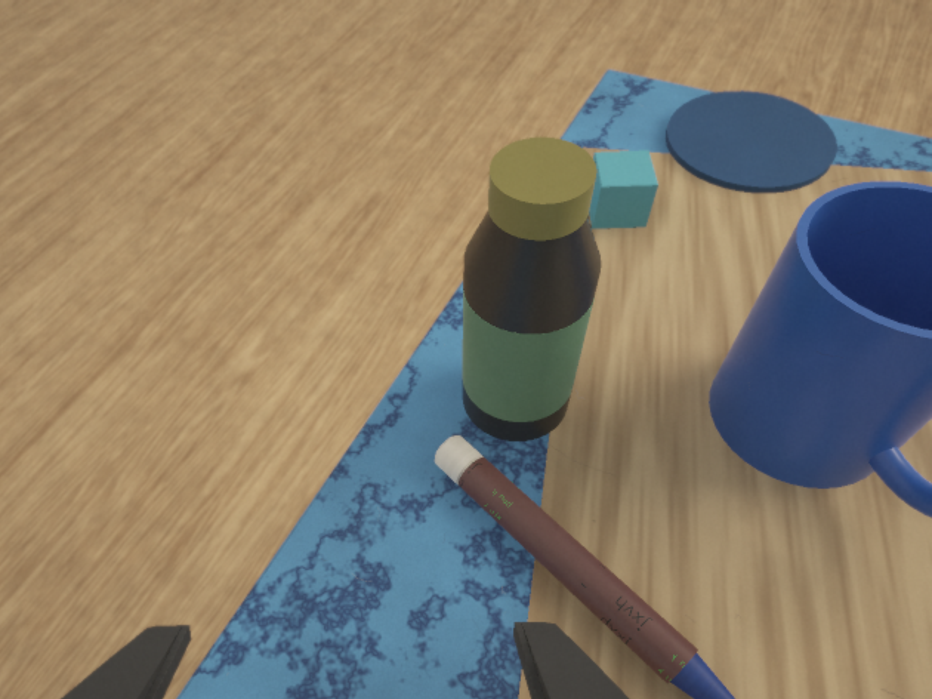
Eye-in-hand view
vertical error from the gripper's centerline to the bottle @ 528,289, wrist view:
up: 7.0 cm
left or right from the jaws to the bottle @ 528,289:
right
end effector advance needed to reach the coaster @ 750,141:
24.9 cm
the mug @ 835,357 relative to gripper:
right: 14.3 cm; up: 5.1 cm; forward: 6.1 cm
